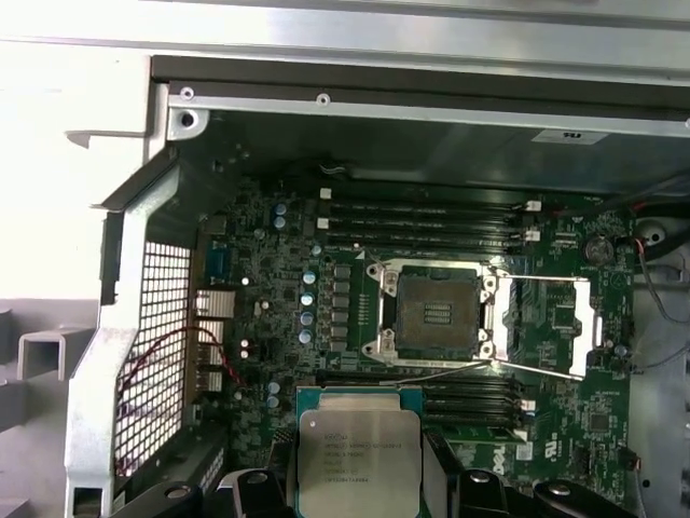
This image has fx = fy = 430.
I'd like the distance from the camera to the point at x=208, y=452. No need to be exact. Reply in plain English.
About 26cm.
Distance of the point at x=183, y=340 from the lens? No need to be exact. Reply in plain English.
Somewhere near 26cm.
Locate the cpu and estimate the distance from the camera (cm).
x=358, y=463, 14cm
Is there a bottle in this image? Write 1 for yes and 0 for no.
0
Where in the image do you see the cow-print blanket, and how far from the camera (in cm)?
I can't answer that: there isn't a cow-print blanket in the photo.
